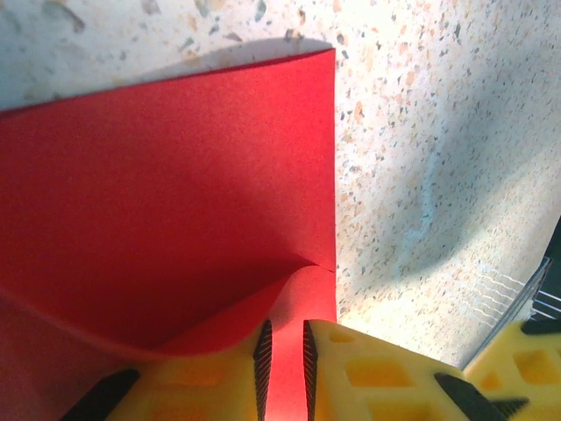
Relative to the camera, point <265, 331> sits at a depth of 81 mm.
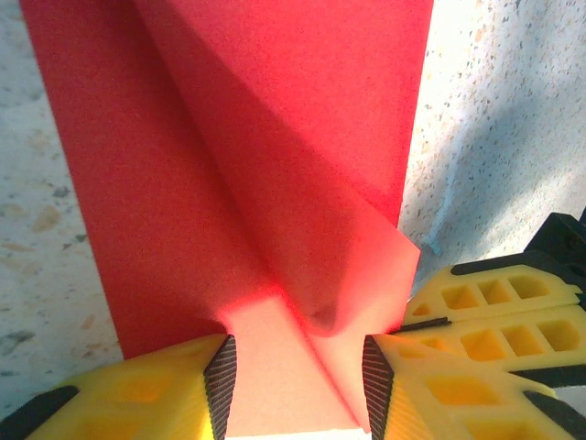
Relative to the camera, point <450, 420> sits at a depth of 55 mm.
